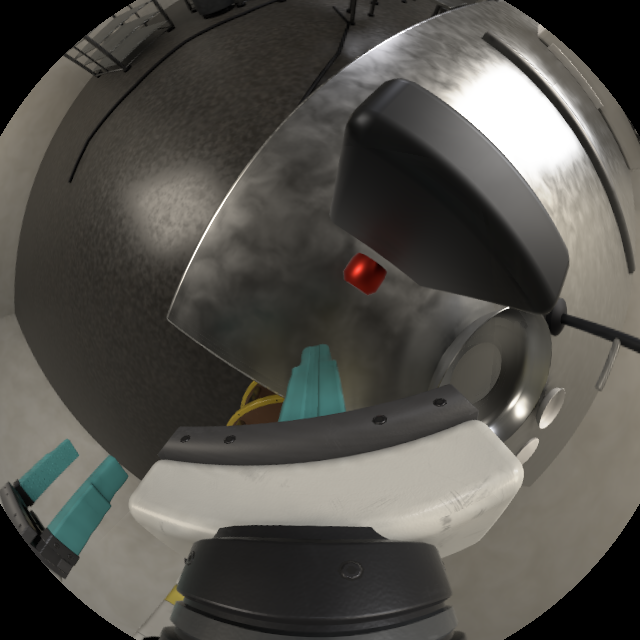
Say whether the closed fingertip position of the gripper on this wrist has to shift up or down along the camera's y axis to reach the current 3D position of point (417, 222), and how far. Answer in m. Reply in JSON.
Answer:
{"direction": "up", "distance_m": 0.083}

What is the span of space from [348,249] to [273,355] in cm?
20.7

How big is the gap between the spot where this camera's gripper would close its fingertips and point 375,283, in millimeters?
102

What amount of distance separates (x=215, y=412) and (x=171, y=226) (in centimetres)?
131.5

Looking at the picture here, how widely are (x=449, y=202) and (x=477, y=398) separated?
0.478 metres

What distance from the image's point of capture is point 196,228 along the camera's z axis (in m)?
1.122

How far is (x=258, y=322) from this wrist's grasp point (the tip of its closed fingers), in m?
0.192

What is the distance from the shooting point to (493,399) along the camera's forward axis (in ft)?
1.215

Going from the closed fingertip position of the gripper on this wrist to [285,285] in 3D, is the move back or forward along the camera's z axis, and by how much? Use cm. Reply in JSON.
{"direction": "forward", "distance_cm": 15.1}

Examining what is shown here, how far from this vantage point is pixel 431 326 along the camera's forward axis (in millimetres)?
348

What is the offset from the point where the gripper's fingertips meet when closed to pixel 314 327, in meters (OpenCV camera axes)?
(-0.007, -0.021, 0.165)

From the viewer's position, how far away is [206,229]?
12.32 inches

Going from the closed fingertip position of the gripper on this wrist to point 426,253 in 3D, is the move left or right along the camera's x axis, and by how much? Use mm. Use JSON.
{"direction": "right", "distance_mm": 72}

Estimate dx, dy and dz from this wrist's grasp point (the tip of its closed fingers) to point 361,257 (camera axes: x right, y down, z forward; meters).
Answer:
(0.045, -0.098, 0.041)

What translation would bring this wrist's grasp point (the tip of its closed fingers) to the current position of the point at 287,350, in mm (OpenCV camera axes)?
(-51, 17, 174)

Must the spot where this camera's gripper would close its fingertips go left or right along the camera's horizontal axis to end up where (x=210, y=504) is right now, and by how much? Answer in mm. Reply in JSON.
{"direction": "left", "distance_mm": 26}

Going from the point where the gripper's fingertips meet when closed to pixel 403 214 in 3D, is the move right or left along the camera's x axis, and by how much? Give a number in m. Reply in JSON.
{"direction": "right", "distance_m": 0.045}

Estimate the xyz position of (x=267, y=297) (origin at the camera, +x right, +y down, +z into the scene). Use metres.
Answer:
(-0.082, -0.035, 0.338)

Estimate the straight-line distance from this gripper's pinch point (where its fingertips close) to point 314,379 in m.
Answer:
0.060

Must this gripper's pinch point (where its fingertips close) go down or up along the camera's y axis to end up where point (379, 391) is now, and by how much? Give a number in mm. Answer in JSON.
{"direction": "down", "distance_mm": 96}
